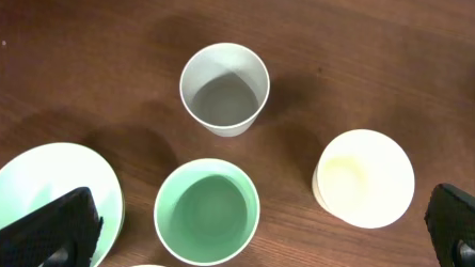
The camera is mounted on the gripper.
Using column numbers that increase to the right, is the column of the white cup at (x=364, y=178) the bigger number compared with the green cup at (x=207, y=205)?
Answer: Yes
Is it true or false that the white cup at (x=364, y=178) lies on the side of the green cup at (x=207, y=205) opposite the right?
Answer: False
